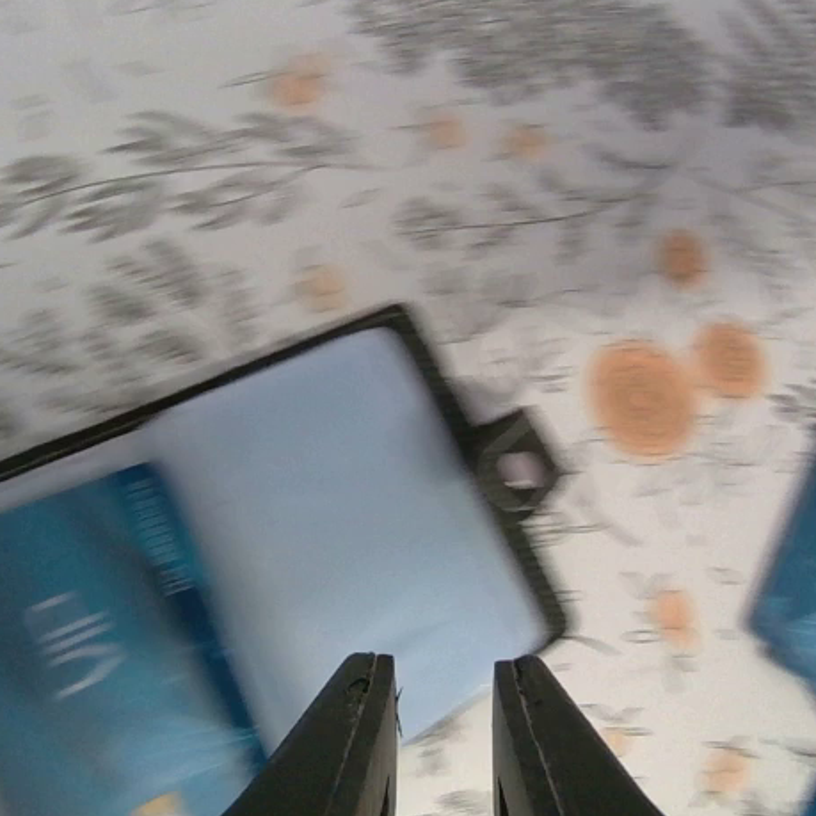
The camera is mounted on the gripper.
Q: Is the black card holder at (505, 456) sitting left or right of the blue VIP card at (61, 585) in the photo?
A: right
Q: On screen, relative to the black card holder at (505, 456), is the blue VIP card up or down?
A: down
